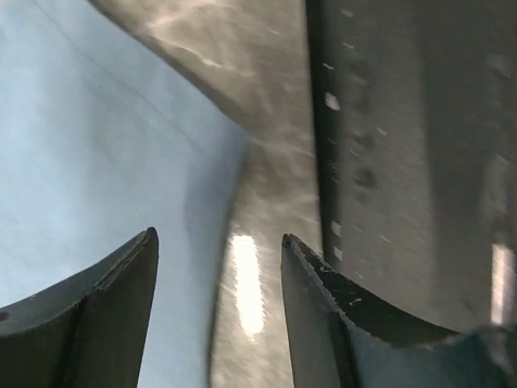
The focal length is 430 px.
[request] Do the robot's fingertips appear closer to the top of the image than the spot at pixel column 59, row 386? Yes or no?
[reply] yes
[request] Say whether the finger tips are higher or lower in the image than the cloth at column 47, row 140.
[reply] lower
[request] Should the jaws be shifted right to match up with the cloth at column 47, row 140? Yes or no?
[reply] no
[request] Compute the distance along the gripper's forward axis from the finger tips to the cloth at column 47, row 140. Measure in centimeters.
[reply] roughly 6.2 centimeters
